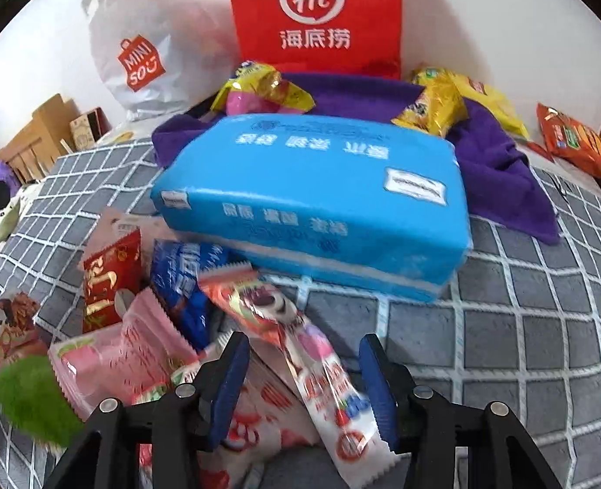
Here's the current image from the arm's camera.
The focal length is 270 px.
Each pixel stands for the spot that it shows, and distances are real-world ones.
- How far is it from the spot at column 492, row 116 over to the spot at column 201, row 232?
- 334 mm
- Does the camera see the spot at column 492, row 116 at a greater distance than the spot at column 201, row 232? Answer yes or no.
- Yes
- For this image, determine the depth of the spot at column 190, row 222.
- 134 mm
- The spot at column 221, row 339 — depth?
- 120 mm
